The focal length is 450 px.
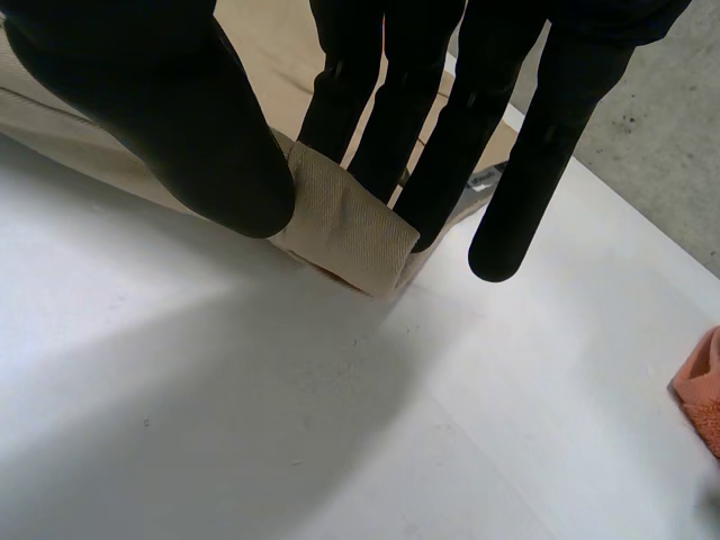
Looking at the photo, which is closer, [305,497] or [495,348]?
[305,497]

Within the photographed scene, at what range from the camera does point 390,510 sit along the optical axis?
0.483 ft

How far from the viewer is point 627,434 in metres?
0.234

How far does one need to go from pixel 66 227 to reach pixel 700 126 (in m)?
0.625

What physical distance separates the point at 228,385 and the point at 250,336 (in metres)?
0.021

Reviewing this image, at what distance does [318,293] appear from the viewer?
0.191m

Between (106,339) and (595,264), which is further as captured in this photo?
(595,264)

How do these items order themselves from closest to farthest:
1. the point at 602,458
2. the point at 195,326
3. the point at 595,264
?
1. the point at 195,326
2. the point at 602,458
3. the point at 595,264

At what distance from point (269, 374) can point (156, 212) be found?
8.2cm

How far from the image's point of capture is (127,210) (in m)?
0.172

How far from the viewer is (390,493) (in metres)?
0.151

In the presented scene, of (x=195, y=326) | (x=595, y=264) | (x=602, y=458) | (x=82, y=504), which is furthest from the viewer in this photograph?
(x=595, y=264)

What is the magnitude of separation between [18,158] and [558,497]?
254 mm

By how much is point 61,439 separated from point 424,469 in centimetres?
11.8

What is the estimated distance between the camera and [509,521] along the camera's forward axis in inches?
6.55

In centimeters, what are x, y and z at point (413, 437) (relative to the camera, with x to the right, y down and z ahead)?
(2.2, 6.5, 16.9)

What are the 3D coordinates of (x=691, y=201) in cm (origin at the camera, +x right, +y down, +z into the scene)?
(40.2, -7.7, 52.6)

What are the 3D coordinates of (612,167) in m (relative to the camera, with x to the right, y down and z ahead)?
(0.336, -0.130, 0.576)

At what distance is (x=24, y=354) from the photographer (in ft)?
0.417

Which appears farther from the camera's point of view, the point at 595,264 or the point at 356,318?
the point at 595,264

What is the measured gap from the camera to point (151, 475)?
0.123m

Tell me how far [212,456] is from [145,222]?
93 mm

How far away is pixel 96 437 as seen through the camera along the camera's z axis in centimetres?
12.3
